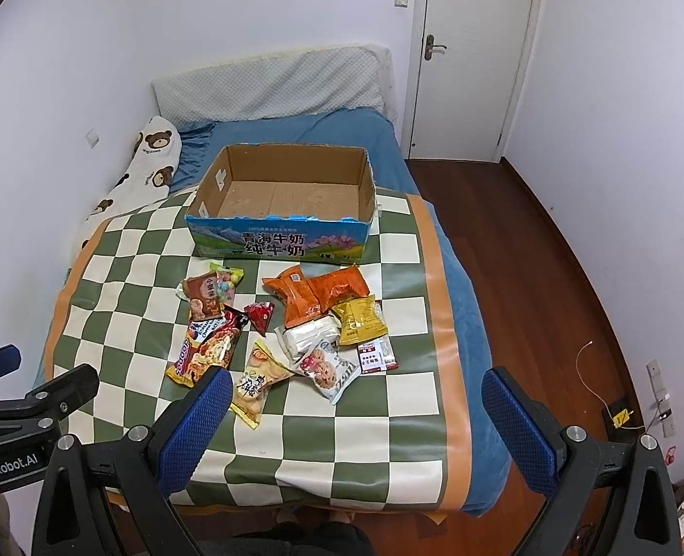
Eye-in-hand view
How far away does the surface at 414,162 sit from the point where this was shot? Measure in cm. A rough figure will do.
215 cm
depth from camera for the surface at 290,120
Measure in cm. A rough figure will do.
166 cm
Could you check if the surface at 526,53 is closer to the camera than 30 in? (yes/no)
no
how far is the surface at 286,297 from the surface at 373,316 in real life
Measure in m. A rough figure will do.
0.15 m
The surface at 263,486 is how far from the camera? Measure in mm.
344 mm
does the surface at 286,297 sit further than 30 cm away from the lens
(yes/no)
yes
